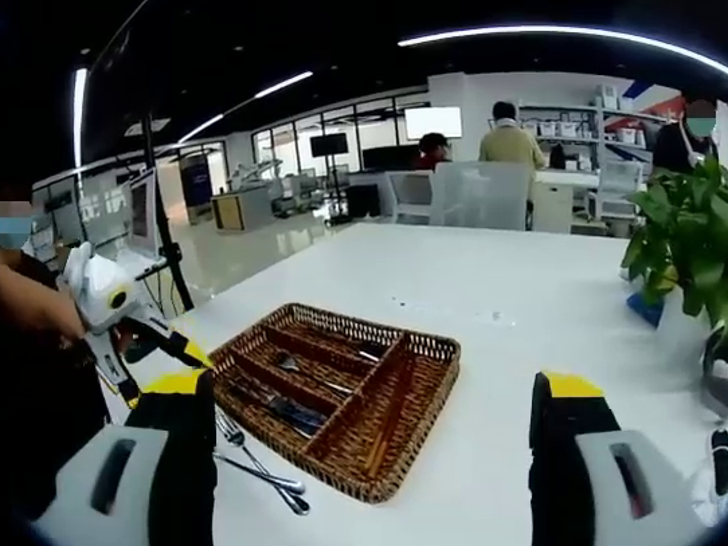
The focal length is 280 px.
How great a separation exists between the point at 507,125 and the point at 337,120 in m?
4.53

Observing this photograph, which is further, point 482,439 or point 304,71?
point 304,71

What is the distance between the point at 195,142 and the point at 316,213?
355.1 centimetres

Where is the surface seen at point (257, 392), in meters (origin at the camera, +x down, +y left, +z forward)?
(0.189, 0.166, 0.393)

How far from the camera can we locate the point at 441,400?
12.73 inches

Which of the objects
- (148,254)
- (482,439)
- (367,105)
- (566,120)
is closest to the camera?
(482,439)

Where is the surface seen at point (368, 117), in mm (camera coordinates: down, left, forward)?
(-3328, -91, 5422)

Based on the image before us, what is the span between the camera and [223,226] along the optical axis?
5.08 m

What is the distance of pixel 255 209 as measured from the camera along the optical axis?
4.94 m

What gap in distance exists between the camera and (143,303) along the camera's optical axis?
0.26 meters

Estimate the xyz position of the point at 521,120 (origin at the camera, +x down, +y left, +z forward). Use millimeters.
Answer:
(-2601, -2744, 3824)

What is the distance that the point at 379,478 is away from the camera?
0.25 meters

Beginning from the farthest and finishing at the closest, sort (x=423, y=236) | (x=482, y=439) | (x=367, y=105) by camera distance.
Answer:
(x=367, y=105) → (x=423, y=236) → (x=482, y=439)

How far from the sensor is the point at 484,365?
1.344ft

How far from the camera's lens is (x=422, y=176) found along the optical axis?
197.2 cm

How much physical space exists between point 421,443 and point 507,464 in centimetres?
10.9

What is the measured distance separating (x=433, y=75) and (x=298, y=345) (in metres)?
5.93

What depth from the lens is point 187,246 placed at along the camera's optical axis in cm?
444.6

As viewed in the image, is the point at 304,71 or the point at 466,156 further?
the point at 466,156

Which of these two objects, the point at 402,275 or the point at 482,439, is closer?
the point at 482,439

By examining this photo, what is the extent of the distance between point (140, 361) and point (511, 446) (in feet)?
2.30

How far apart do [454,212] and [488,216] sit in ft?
0.52

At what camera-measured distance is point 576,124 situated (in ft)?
10.49
